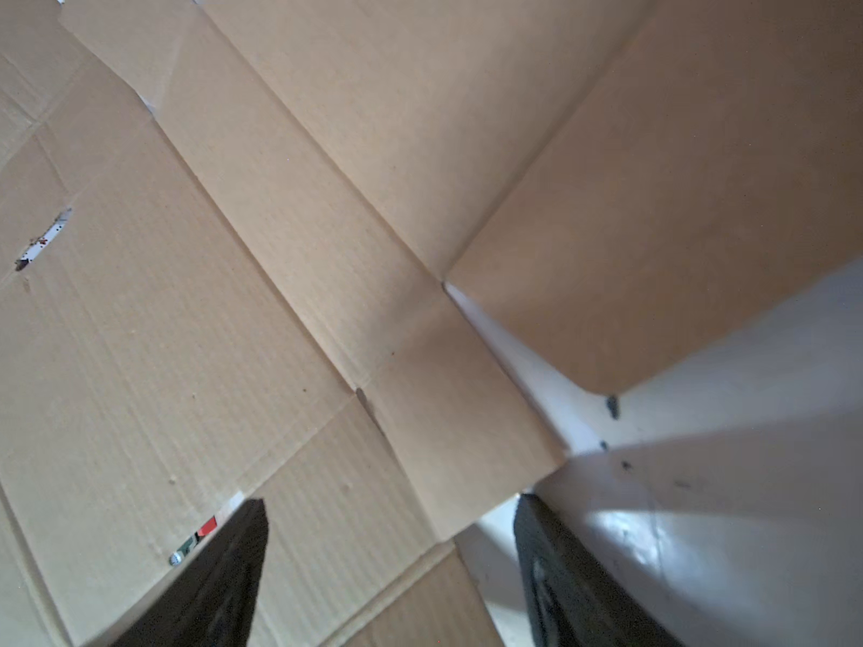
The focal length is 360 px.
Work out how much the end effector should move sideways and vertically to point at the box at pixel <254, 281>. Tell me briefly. About 49 millimetres to the left and 35 millimetres up.
